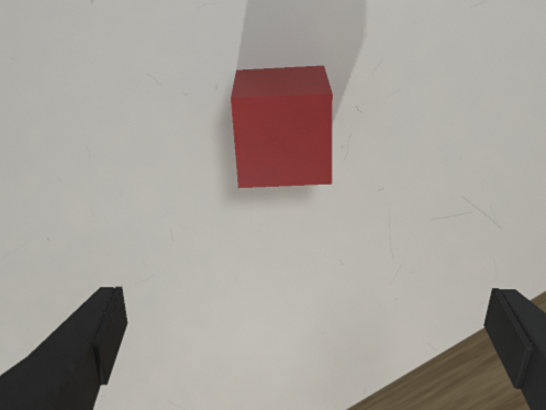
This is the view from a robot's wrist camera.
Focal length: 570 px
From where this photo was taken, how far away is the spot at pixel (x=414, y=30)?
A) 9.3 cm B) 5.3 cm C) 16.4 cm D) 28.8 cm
D)
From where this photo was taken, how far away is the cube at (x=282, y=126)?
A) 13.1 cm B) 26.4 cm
B)
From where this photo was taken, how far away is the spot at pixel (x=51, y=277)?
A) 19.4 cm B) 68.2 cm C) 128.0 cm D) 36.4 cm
D)
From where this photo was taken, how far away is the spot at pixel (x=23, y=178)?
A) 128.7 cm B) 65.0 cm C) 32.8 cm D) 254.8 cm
C)
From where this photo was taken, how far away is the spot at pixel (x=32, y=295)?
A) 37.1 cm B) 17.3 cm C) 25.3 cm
A)
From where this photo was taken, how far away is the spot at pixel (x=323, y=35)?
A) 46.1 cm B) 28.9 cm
B)
